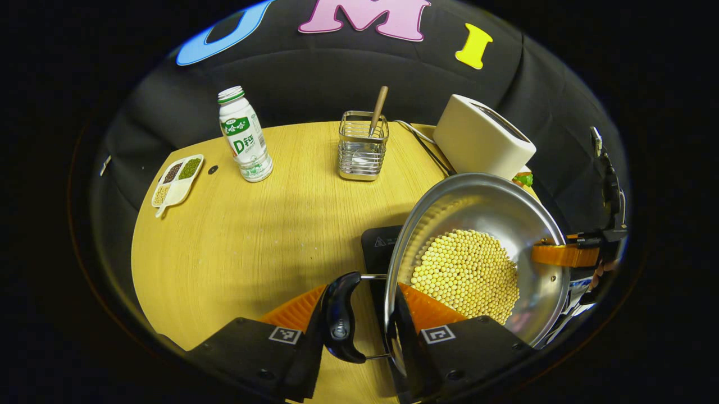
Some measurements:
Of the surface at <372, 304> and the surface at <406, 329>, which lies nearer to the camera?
the surface at <406, 329>
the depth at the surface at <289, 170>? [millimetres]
326 mm
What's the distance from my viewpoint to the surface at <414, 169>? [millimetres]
351 mm
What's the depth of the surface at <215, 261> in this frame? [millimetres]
203 mm
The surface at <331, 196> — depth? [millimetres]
295 mm
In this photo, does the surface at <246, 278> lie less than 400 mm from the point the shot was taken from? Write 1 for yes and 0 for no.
1
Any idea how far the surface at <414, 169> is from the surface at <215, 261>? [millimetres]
413 mm
